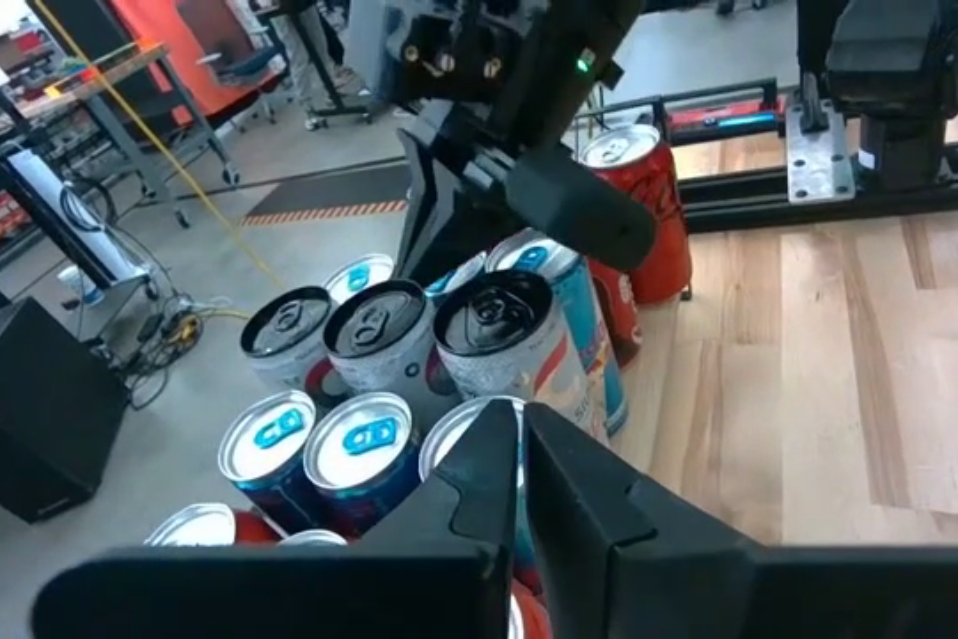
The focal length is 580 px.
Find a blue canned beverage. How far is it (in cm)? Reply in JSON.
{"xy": [261, 444], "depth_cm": 26.6}
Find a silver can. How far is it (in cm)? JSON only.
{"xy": [380, 327], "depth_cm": 26.8}
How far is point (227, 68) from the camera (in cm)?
457.4
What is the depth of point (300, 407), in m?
0.279
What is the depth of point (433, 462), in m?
0.227
